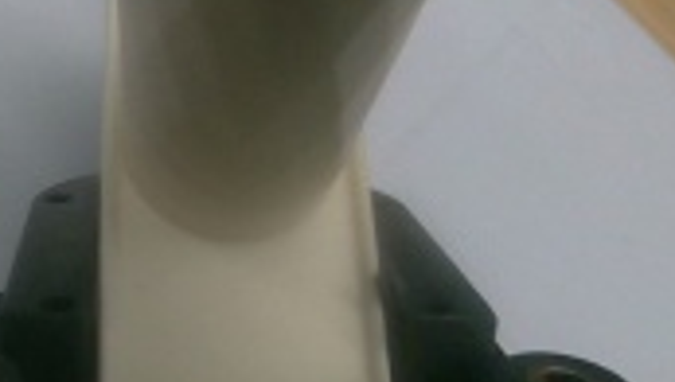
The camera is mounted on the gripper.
1. distance from camera to the point at (216, 138)? No need to be exact.
8 centimeters.
2. What's the distance to the point at (540, 52) from the camera position? No need to be exact.
27 centimeters.
3. Estimate how far from the lens the point at (130, 243) is. No need to be exact.
9 centimeters.
4. Can you tell me which is farther away, the point at (48, 114) or the point at (275, 317)?
The point at (48, 114).
5. Could you check if the point at (360, 286) is closer to the camera than 6.9 centimeters? Reply YES or NO.
NO.
